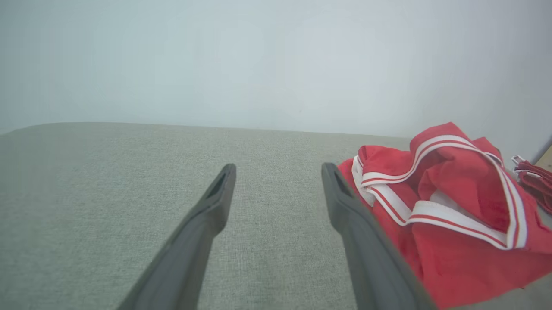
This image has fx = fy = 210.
1. So how far away from us is point (152, 119) in this picture in m?
0.541 meters
2. From where the camera stands, is point (364, 102) or point (337, 177) closer?
point (337, 177)
3. Report the depth value at point (231, 137). I need it in m.
0.376 meters
4. Hey, which is nearer the camera, point (155, 106) or point (54, 165)?
point (54, 165)
5. Straight-line distance, point (54, 165) to point (319, 251) in m?
0.340 meters
6. Estimate the camera's range to point (319, 251). I need it in m.
0.205 meters
7. Checking: how far is point (152, 119) from point (364, 102) in m?
0.599 meters
